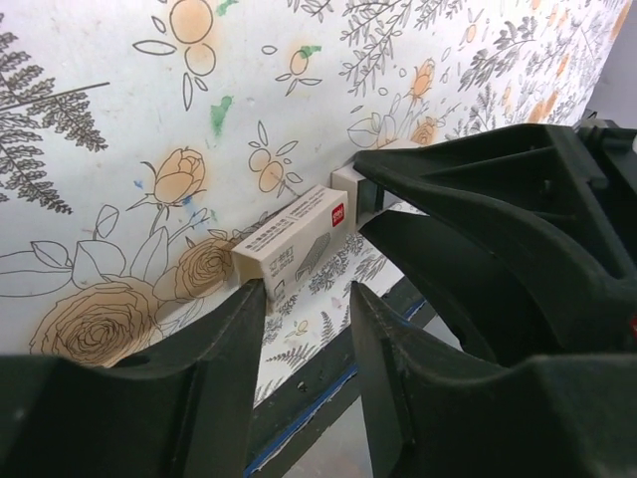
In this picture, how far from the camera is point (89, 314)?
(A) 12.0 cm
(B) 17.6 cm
A
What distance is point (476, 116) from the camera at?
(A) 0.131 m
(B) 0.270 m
B
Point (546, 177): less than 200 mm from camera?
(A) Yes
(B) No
A
